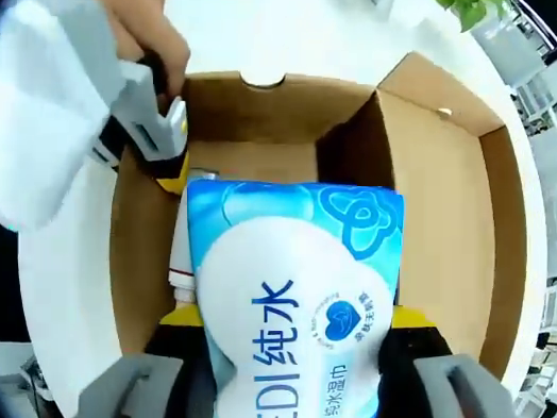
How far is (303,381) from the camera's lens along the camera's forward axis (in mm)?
67

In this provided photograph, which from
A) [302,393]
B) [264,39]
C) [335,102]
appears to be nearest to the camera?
[302,393]

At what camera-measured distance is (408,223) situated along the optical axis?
11.8cm

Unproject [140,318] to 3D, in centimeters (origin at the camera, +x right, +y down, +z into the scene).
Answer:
(-9.2, 7.2, 11.6)

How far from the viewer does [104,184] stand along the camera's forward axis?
188 mm

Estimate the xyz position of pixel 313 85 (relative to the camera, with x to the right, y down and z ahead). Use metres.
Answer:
(0.022, -0.080, 0.129)

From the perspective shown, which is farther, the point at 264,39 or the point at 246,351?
the point at 264,39

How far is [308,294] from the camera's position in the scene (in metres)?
0.071

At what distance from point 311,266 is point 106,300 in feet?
0.733

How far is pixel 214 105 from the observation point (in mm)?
149

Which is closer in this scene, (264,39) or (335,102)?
(335,102)

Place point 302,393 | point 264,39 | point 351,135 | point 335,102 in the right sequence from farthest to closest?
point 264,39, point 351,135, point 335,102, point 302,393

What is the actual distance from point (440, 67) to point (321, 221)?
0.459 feet

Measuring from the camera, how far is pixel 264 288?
71 mm

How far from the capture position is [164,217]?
161 mm

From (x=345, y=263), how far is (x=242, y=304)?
39 mm

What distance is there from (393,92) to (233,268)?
0.500 feet

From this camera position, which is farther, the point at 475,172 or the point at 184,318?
the point at 475,172

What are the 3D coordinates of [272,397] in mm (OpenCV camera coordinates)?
(-3, 73, 65)

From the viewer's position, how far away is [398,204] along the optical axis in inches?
3.29

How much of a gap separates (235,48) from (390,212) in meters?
0.281

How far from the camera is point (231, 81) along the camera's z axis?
0.410ft

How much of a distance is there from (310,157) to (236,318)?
0.174 meters
